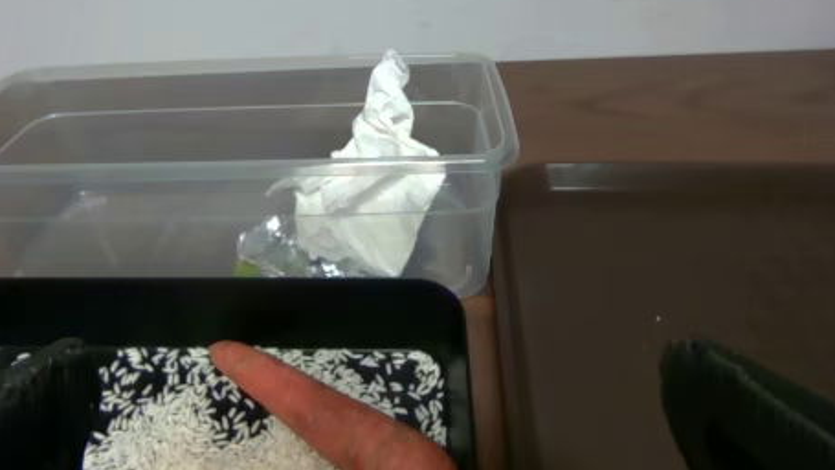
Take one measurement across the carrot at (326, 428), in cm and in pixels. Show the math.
Actual size ≈ 2.3 cm
Edges: (316, 449), (344, 396)
Apparent size = √((344 − 316)² + (449 − 396)²) = 60 px
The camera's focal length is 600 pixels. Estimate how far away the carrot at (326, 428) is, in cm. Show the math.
Depth = focal length × actual size ÷ apparent size = 600 × 2.3 ÷ 60 = 23.0 cm
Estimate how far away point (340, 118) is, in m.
0.403
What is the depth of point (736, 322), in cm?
30.9
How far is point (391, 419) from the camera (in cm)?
24.6
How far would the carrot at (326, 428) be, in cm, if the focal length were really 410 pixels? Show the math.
Depth = focal length × actual size ÷ apparent size = 410 × 2.3 ÷ 60 = 15.7 cm
